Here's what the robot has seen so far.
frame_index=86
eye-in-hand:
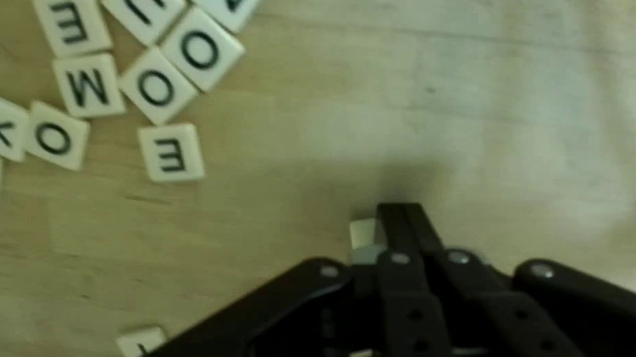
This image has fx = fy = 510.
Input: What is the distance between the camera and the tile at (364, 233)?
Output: About 0.178 m.
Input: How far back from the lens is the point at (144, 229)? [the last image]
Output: 0.184 m.
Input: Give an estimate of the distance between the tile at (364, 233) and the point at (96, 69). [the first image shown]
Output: roughly 0.103 m
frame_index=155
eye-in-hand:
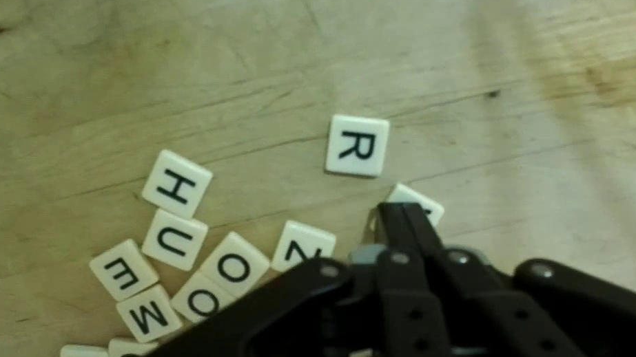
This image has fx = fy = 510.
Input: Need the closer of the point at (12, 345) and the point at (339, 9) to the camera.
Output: I'd say the point at (339, 9).
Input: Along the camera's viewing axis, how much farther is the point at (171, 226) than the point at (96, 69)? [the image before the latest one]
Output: Roughly 0.026 m.
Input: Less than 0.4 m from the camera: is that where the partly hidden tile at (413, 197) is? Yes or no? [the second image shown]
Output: yes
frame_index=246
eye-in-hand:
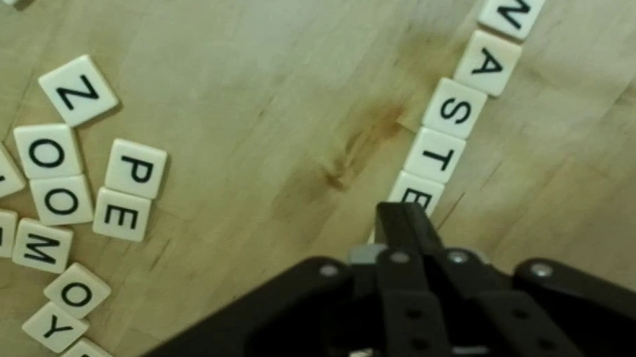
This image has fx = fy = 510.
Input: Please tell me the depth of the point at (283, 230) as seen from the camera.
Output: I'd say 0.201 m.
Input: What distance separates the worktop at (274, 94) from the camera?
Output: About 0.180 m.
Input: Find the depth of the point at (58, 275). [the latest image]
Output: About 0.196 m.
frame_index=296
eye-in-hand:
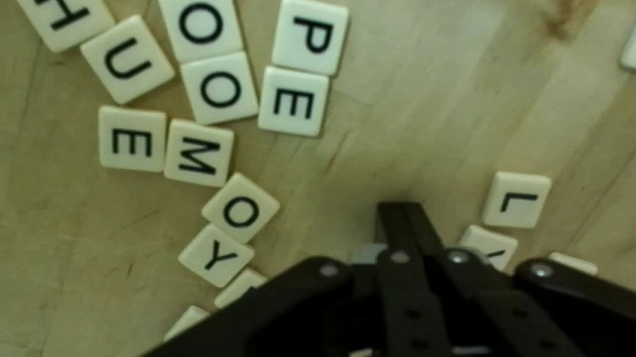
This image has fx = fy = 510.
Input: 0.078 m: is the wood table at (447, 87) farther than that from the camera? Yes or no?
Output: yes
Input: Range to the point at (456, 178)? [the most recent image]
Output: Roughly 0.169 m from the viewpoint.
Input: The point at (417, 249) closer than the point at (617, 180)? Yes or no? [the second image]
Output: yes
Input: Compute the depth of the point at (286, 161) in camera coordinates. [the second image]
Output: It's 0.171 m away.
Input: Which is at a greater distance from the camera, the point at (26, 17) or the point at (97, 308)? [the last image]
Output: That's the point at (97, 308).
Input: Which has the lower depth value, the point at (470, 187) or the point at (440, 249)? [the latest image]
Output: That's the point at (440, 249).
